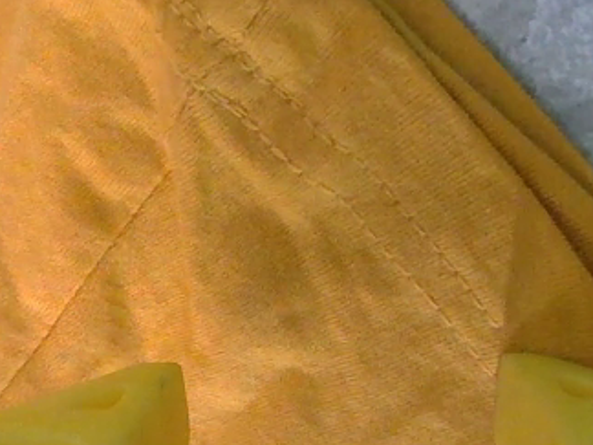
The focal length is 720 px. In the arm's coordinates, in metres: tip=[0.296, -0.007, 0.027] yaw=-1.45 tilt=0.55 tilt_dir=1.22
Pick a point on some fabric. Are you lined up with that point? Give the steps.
Fabric: pixel (105, 101)
Spot straight below the gripper: (368, 363)
Error right in the picture: about -0.045 m
Error up in the picture: about 0.035 m
Picture right, in the arm's axes = (cos(yaw), sin(yaw)) = (cos(-1.45), sin(-1.45)) = (0.121, -0.993)
Picture up, in the arm's axes = (-sin(yaw), cos(yaw)) = (0.993, 0.121)
Move = error right * picture right + error up * picture up = -0.045 * (0.121, -0.993) + 0.035 * (0.993, 0.121) = (0.029, 0.049) m
New position = tip + move = (0.296, -0.007) + (0.029, 0.049) = (0.325, 0.042) m
Length of the move = sqrt(0.029^2 + 0.049^2) = 0.057 m
Lined up (within 0.02 m)? 0.057 >= 0.02, so no
